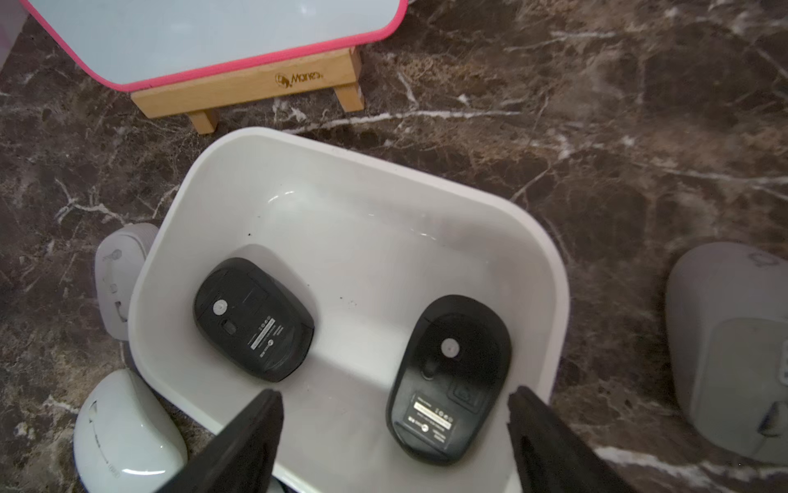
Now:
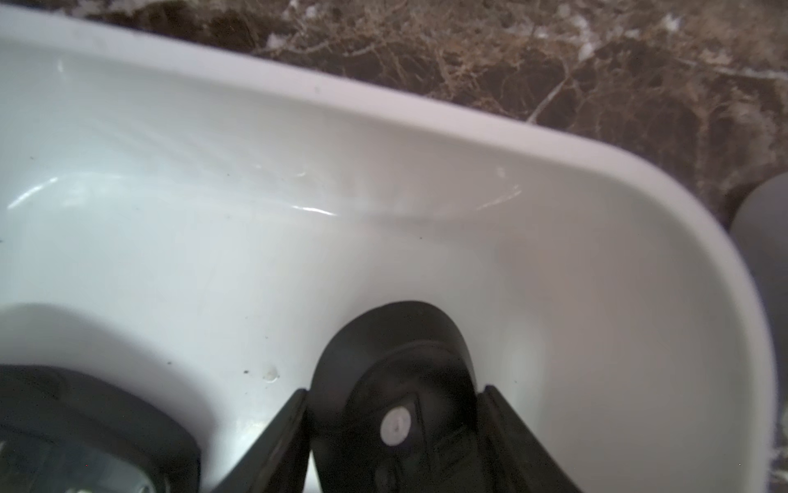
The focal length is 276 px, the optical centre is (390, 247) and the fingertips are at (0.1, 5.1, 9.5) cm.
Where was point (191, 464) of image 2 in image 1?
[311, 330]
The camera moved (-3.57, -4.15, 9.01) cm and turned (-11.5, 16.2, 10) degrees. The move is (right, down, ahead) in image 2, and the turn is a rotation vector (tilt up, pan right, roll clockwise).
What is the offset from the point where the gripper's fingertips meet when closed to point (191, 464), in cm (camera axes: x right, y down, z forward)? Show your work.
In image 1: (311, 330)
Lens distortion: small
Corrected for the turn = (311, 330) rotated by (11.5, -16.2, -10) degrees = (236, 299)
Disparity in y = 299 - 464 = -165 px
Pixels from centre = 299 - 247 = 52 px
Depth = (focal length · move down - pixels from centre · move ahead) / disparity = (276 · (-4.15) - 52 · 9.01) / (-165) = (-1145.4 - 468.52) / (-165) = -1613.92 / (-165) = 9.8 cm
Right of the camera ≈ -7.1 cm
Down from the camera ≈ 7.2 cm
From the fingertips = (right, down, depth) - fingertips = (-7.1, 7.2, 9.8) - (0.1, 5.1, 9.5) = (-7.2, 2.1, 0.3) cm
Between the fingers? no
